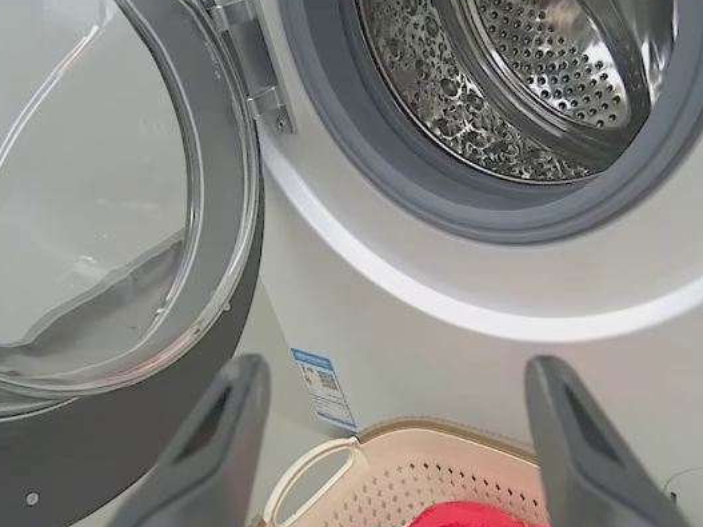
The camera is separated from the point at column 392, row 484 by 0.592 m.
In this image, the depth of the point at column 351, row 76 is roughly 0.559 m.
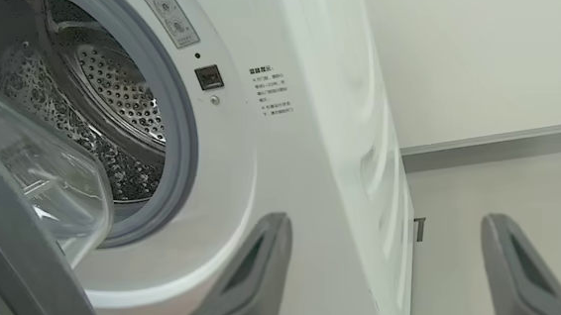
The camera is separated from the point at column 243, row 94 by 0.489 m.
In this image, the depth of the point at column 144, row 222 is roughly 0.586 m.
